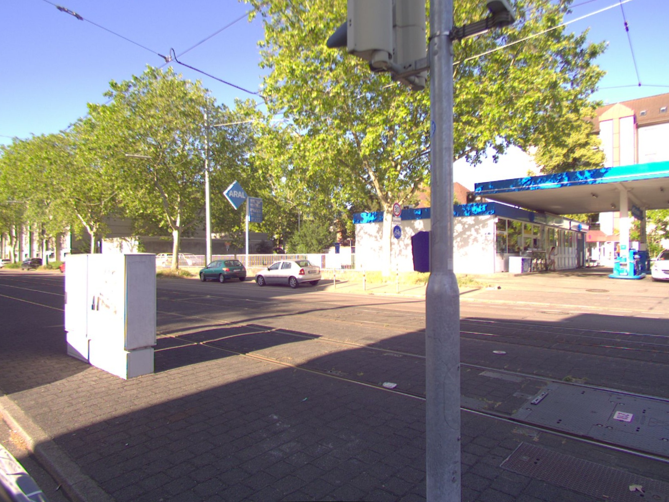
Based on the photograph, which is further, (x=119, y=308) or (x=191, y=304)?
(x=191, y=304)

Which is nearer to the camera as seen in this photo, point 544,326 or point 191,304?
point 544,326

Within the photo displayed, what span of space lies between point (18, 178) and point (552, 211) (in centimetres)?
5549

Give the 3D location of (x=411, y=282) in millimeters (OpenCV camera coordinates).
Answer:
(3690, 1460, 19910)

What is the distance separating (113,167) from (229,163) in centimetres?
886

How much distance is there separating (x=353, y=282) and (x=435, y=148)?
20468 mm

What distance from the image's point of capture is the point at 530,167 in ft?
173

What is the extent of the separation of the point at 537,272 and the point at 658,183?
24.5ft

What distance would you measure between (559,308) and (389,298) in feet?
18.5

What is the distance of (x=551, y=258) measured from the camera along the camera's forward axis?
92.1 feet

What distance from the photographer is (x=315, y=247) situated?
106 ft

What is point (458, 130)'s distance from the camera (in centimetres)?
190

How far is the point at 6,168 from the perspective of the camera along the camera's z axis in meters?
53.2

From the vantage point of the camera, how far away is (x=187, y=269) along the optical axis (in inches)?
1420

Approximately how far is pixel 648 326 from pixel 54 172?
44.1 metres

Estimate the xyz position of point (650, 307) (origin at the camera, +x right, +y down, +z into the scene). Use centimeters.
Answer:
(914, 160, 1217)

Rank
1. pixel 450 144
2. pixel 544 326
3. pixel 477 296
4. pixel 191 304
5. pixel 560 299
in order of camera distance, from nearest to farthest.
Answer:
pixel 450 144, pixel 544 326, pixel 191 304, pixel 560 299, pixel 477 296

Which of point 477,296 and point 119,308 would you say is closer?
point 119,308

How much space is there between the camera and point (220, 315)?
9743 millimetres

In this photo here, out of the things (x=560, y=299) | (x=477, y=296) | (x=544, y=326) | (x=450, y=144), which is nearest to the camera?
(x=450, y=144)

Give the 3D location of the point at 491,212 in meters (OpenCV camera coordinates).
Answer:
(8.56, -2.03, 22.76)

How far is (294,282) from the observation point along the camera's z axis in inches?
835

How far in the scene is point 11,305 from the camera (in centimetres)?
1262
